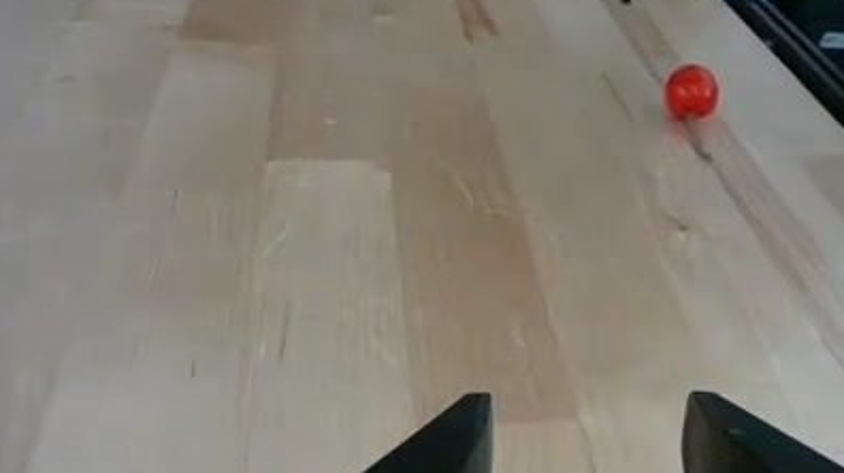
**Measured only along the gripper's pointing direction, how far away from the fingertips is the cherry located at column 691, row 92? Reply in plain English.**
Looks like 247 millimetres.

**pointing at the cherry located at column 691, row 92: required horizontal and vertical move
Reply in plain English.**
That's 74 millimetres right and 40 millimetres up.

